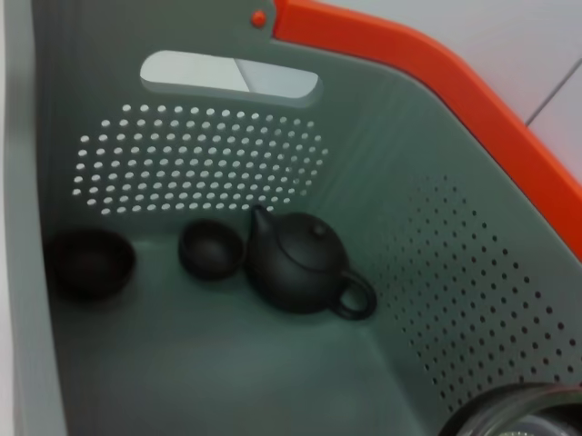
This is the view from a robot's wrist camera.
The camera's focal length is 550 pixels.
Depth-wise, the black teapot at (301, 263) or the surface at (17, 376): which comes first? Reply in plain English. The surface at (17, 376), it seems.
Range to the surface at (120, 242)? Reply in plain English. Somewhere near 0.367 metres.
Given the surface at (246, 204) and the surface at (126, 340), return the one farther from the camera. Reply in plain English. The farther one is the surface at (246, 204).
